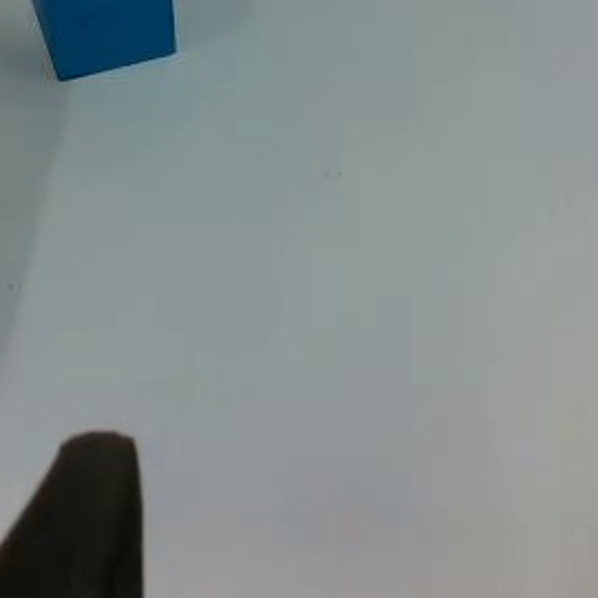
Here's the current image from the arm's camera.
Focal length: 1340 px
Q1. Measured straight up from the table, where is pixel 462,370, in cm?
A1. 0.0

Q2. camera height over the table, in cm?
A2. 38.2

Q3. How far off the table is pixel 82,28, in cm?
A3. 2.6

